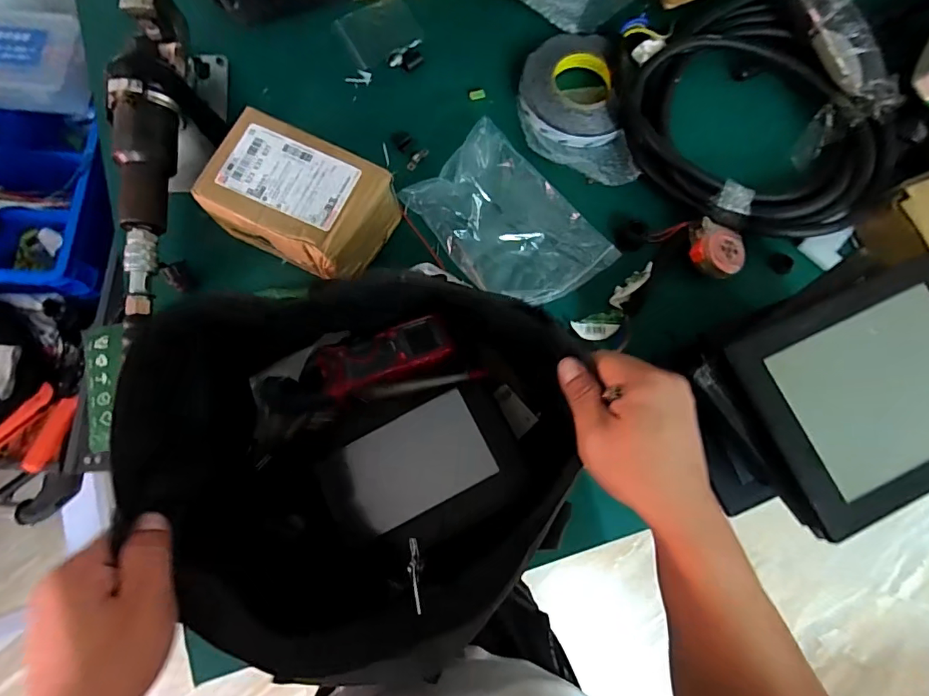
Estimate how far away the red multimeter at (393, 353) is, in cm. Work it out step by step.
Edge pixels: (320, 385), (454, 343)
True size ~ 13.7 cm
Apparent size = sqrt((454 - 320)**2 + (385 - 343)**2) = 140 px
Focal length ~ 470 px
Depth = focal length * true size / apparent size = 470 * 13.7 / 140 = 46.0 cm
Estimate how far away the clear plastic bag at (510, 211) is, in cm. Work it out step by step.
Edge pixels: (447, 159), (575, 290)
True size ~ 21.6 cm
Apparent size = sqrt((575 - 447)**2 + (290 - 159)**2) = 183 px
Depth = focal length * true size / apparent size = 470 * 21.6 / 183 = 55.5 cm
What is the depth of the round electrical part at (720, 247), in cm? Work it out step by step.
Edge pixels: (709, 218), (709, 276)
True size ~ 6.7 cm
Apparent size = 276 - 218 = 58 px
Depth = focal length * true size / apparent size = 470 * 6.7 / 58 = 54.3 cm
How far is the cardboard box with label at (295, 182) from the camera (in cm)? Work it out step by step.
Edge pixels: (211, 157), (388, 239)
True size ~ 21.6 cm
Apparent size = sqrt((388 - 211)**2 + (239 - 157)**2) = 195 px
Depth = focal length * true size / apparent size = 470 * 21.6 / 195 = 52.1 cm
